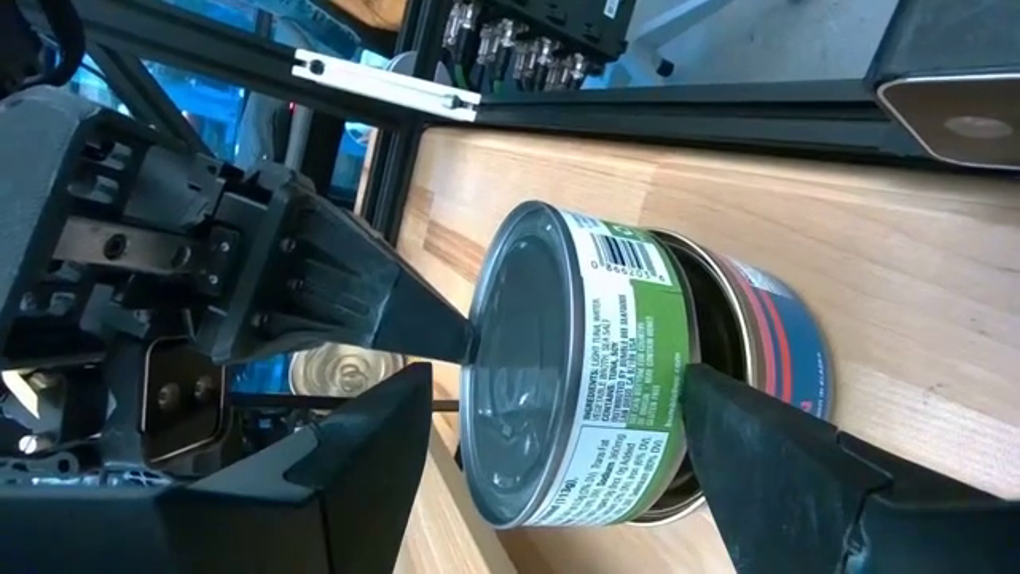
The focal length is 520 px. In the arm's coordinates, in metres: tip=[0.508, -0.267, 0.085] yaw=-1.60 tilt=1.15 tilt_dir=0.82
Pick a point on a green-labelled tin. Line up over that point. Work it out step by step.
Green-labelled tin: pixel (590, 383)
Where the gripper would land: (570, 383)
Gap right in the picture ≈ 0.003 m
Gap up in the picture ≈ -0.001 m
Picture right, in the arm's axes = (cos(yaw), sin(yaw)) = (cos(-1.60), sin(-1.60)) = (-0.029, -1.000)
Picture up, in the arm's axes = (-sin(yaw), cos(yaw)) = (1.000, -0.029)
Move = gap right × picture right + gap up × picture up = 0.003 × (-0.029, -1.000) + (-0.001) × (1.000, -0.029) = (-0.001, -0.003) m
New position = tip + move = (0.508, -0.267) + (-0.001, -0.003) = (0.507, -0.270) m
Distance to move = √((-0.001)² + (-0.003)²) = 0.003 m
Lined up before the move (within 0.02 m)? 0.003 < 0.02, so yes
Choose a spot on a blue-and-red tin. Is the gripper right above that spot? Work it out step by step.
Blue-and-red tin: pixel (772, 345)
Where the gripper would land: (570, 383)
Gap right in the picture ≈ 0.010 m
Gap up in the picture ≈ 0.012 m
Picture right, in the arm's axes = (cos(yaw), sin(yaw)) = (cos(-1.60), sin(-1.60)) = (-0.029, -1.000)
Picture up, in the arm's axes = (-sin(yaw), cos(yaw)) = (1.000, -0.029)
Move = gap right × picture right + gap up × picture up = 0.010 × (-0.029, -1.000) + 0.012 × (1.000, -0.029) = (0.012, -0.010) m
New position = tip + move = (0.508, -0.267) + (0.012, -0.010) = (0.520, -0.277) m
Distance to move = √(0.012² + (-0.010)²) = 0.016 m
Lined up (within 0.02 m)? 0.016 < 0.02, so yes
